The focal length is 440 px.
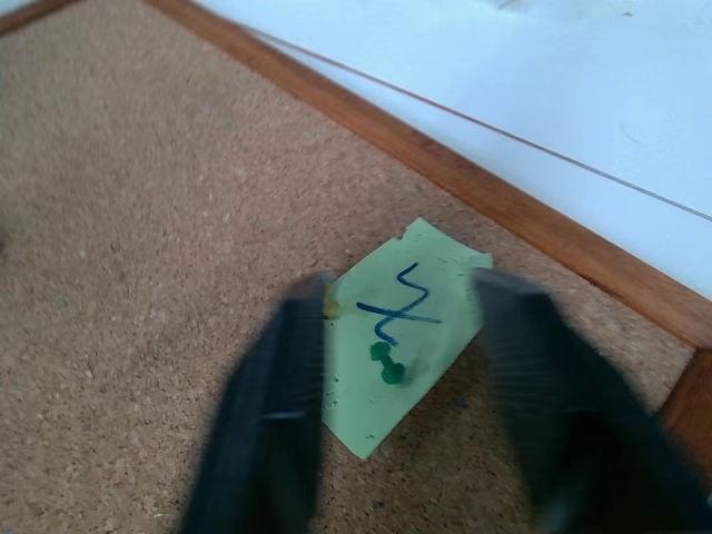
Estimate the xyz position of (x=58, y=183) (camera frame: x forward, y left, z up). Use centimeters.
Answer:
(18.8, 12.6, 3.7)

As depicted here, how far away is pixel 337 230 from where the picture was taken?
0.167 m

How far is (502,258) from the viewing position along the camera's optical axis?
15.7 centimetres

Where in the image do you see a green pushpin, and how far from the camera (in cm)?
(385, 365), 13.7 cm

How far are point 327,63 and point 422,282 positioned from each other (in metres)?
0.146

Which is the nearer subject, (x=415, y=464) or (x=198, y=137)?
(x=415, y=464)

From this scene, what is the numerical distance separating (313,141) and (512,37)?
0.137 meters

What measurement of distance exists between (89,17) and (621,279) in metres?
0.314

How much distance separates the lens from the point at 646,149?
0.625 feet

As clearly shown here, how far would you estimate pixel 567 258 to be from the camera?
153 mm

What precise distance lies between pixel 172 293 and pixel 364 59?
0.530 feet

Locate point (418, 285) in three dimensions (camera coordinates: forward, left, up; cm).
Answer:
(15.1, -2.4, -0.6)

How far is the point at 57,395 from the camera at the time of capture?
0.138 meters

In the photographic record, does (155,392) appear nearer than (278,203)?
Yes

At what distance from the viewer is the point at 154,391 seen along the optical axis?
13.8cm

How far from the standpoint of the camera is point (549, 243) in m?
0.157

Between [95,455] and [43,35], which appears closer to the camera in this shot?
[95,455]

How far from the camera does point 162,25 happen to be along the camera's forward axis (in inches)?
9.91
